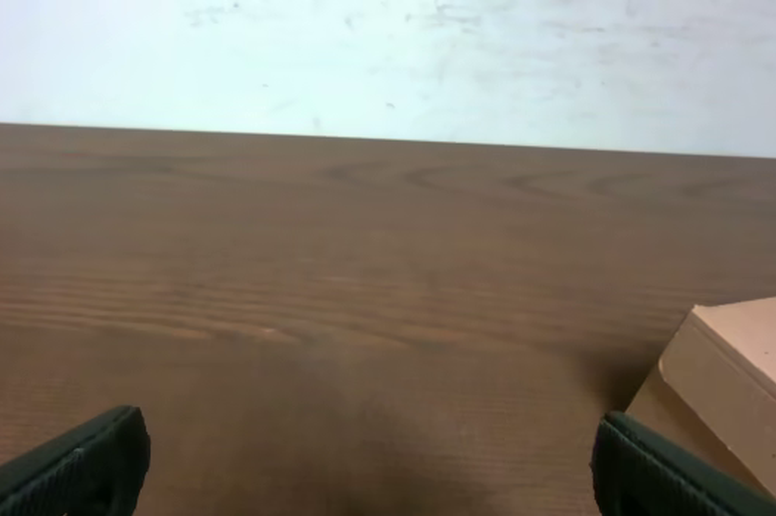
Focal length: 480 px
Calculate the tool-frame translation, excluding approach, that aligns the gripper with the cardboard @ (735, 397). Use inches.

6.0 in to the right / 2.5 in down

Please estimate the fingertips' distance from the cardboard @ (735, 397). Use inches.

approximately 7.3 in

